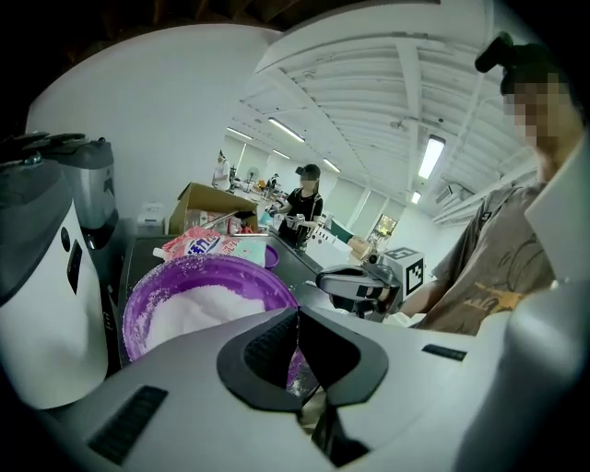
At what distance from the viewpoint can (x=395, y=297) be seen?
190 mm

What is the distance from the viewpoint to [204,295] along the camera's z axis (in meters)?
0.16

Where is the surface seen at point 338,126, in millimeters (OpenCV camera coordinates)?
(885, -2231, 2268)

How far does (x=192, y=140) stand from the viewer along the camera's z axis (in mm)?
797

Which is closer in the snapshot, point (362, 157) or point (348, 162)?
point (362, 157)

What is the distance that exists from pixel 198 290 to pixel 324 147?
449.8 centimetres

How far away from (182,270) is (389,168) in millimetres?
4180

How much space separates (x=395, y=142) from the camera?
6.015 feet

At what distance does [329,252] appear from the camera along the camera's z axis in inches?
116.63

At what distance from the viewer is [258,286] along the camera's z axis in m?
0.18

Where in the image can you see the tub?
[146, 298]

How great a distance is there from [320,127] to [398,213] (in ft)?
12.48

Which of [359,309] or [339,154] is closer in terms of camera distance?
[359,309]

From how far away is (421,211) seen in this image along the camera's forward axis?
3.62 m

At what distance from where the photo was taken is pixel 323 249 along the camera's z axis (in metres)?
3.03

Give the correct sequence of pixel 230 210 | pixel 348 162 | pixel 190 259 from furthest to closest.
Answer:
pixel 348 162 → pixel 230 210 → pixel 190 259

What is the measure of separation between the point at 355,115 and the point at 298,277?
264.9 cm

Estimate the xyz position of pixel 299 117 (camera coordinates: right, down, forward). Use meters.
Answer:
(0.102, -2.605, 2.438)
